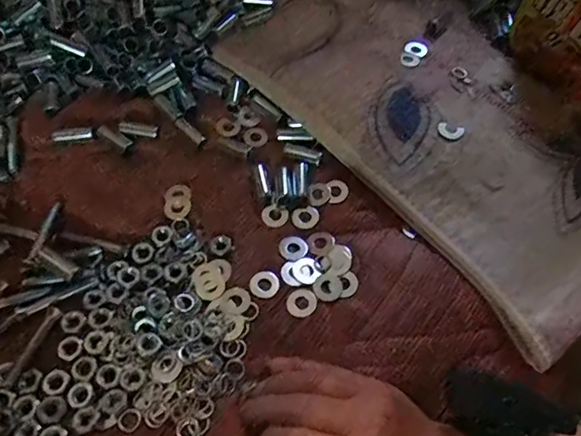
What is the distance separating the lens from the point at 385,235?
388mm

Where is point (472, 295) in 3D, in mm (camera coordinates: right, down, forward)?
(133, 57, 370)

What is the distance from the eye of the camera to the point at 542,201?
0.39 metres

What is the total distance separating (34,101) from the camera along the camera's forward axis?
1.455 feet

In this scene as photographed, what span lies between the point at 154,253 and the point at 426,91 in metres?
0.26

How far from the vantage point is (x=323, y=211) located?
1.334 feet

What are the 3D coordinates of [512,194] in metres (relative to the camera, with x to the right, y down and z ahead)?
(0.173, -0.018, 0.392)

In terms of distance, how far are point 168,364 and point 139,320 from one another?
1.46 inches

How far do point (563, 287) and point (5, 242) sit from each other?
0.42 meters

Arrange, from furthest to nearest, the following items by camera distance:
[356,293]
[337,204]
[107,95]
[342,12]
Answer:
[342,12] > [107,95] > [337,204] > [356,293]

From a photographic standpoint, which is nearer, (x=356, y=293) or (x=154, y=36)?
(x=356, y=293)

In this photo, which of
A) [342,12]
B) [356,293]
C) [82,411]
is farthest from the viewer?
[342,12]

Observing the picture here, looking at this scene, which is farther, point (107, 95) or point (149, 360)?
point (107, 95)

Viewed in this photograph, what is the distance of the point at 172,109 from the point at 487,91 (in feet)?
0.92

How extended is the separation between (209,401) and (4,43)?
0.37m

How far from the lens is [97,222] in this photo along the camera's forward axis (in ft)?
1.28

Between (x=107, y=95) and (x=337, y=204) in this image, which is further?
(x=107, y=95)

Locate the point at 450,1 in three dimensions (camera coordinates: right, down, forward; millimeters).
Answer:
(166, -224, 522)

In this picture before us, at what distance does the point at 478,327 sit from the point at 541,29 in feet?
0.91

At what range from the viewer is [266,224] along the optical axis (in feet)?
1.31

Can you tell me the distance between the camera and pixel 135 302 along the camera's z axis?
0.36m

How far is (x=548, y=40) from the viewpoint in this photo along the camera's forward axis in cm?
44.9

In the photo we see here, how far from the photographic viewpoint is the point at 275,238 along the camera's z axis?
1.289ft
